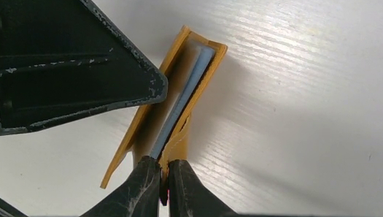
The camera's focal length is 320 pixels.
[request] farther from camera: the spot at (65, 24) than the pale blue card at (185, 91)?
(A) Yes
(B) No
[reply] (B)
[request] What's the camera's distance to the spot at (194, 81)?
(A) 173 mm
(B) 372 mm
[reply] (A)
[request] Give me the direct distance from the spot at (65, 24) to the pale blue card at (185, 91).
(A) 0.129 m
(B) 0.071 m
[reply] (B)
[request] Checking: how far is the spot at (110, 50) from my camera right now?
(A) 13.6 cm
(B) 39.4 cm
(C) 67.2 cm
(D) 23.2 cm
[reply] (A)
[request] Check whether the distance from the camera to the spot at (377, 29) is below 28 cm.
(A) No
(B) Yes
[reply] (B)
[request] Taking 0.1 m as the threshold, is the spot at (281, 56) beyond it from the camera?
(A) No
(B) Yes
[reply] (B)
